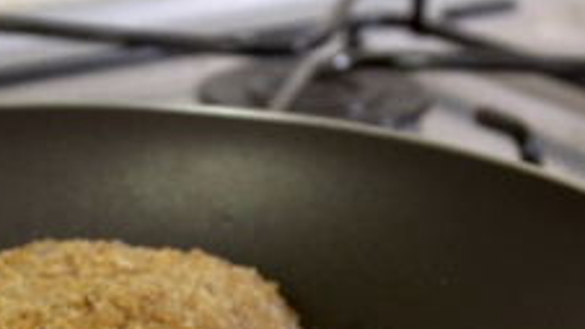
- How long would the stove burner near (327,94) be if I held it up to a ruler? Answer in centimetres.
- 6.4 centimetres.
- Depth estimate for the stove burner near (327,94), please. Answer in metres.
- 0.746 metres.
